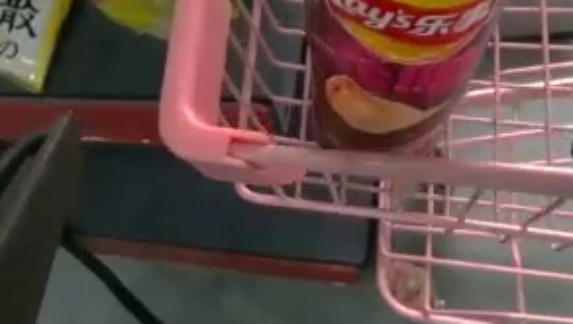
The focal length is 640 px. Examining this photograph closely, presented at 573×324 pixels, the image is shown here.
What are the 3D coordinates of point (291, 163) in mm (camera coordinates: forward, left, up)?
(224, -2, -1)

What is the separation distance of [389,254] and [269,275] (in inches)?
9.38

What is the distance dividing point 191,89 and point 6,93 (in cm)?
37.4

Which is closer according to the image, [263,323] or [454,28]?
[454,28]

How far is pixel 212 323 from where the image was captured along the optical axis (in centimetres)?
98.9

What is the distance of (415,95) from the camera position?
221 mm

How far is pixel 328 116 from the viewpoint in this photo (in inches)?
10.64

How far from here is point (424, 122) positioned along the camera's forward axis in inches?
9.75

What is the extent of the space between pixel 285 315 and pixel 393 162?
0.779m

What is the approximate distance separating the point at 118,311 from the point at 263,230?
309 mm

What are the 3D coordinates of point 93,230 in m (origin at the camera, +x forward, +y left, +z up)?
(0.952, 0.286, -0.102)

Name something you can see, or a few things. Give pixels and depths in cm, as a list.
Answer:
- can (415,20): 17.3 cm

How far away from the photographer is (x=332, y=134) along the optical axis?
0.284 meters

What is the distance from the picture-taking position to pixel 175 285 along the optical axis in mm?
1019

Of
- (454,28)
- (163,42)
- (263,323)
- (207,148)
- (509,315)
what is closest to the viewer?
(454,28)

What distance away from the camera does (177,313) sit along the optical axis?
1.007m

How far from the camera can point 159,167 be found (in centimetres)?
94.6

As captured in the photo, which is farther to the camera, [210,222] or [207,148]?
[210,222]
